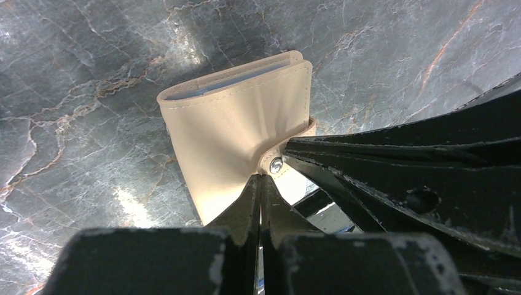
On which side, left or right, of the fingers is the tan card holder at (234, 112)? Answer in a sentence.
In the photo, the tan card holder at (234, 112) is found to the left of the gripper.
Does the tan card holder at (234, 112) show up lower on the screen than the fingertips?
No.
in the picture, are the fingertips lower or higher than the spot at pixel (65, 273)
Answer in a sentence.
The fingertips are higher in the picture.
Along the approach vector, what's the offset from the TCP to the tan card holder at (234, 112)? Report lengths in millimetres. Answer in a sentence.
The forward distance from the fingertips along the gripper's axis to the tan card holder at (234, 112) is 10 mm.
